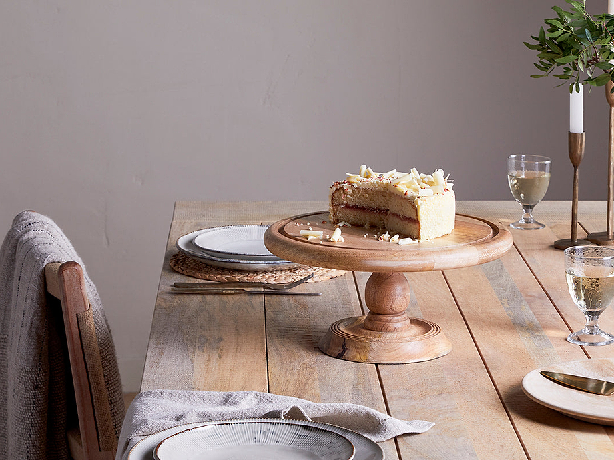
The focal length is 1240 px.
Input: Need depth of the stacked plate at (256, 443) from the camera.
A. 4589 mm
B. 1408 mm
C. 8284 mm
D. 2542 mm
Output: B.
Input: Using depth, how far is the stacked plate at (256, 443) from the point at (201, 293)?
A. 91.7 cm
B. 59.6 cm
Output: B.
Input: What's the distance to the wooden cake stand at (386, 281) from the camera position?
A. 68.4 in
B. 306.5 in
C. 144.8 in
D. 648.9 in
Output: A.
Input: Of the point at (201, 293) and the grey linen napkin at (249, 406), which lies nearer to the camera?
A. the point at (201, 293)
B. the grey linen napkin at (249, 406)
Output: B.
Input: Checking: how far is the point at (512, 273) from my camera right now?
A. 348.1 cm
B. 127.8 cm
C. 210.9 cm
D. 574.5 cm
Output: C.
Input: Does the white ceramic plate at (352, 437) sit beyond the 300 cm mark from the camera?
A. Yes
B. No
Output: B.
